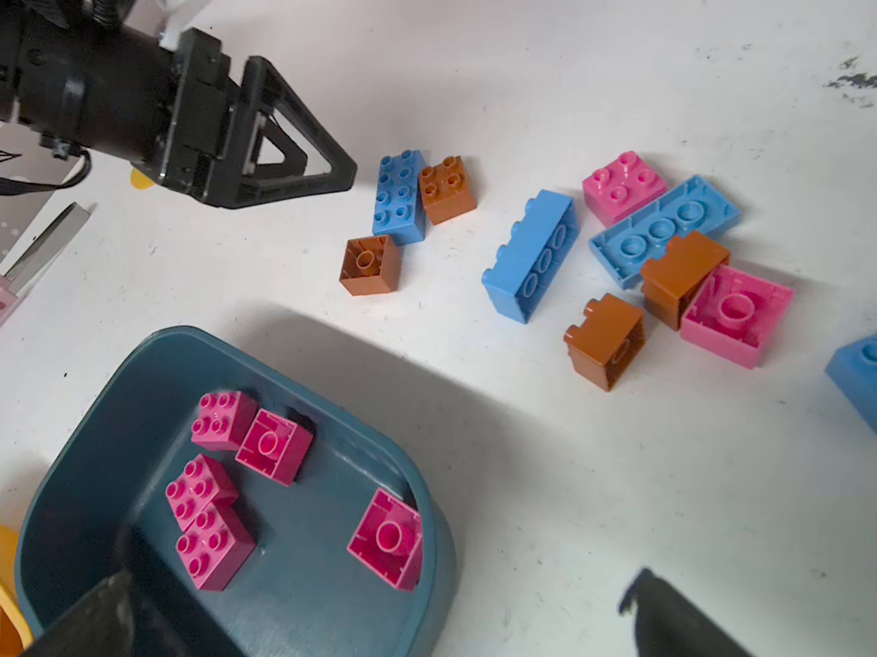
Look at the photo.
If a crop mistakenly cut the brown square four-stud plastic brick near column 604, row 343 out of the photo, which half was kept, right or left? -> Left.
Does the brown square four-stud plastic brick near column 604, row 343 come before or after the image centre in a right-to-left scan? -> Before.
